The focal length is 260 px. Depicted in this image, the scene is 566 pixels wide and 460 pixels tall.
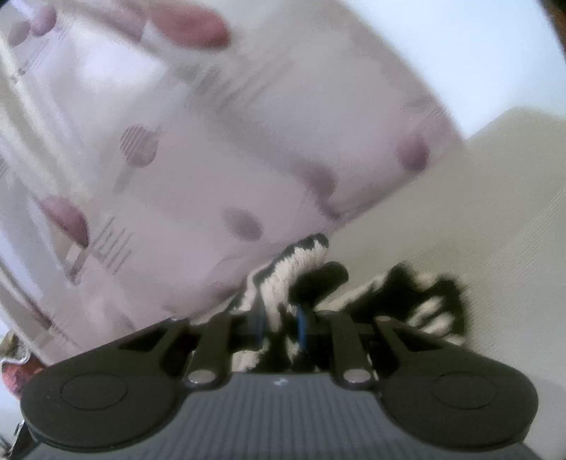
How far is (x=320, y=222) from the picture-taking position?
41.5cm

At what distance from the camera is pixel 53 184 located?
0.371m

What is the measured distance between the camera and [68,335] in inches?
24.74

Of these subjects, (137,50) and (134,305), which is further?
(134,305)

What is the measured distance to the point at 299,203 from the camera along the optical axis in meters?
0.402

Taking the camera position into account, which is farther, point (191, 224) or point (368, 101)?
point (191, 224)

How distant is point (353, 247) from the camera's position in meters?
0.345

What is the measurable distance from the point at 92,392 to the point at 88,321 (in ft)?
2.515

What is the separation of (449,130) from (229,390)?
0.406 metres

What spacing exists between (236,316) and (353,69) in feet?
1.042

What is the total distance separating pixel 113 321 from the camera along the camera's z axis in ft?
1.974

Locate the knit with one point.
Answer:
[287, 272]

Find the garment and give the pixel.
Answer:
(425, 301)

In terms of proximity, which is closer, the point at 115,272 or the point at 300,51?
the point at 300,51

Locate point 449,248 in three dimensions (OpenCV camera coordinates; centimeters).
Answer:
(16.7, 0.5, 21.3)

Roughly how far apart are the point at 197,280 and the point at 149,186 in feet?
0.640

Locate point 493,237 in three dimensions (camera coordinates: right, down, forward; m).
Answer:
(0.196, -0.004, 0.177)

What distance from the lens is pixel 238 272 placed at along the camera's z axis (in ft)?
1.544

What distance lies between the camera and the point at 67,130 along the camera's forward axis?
0.330 m
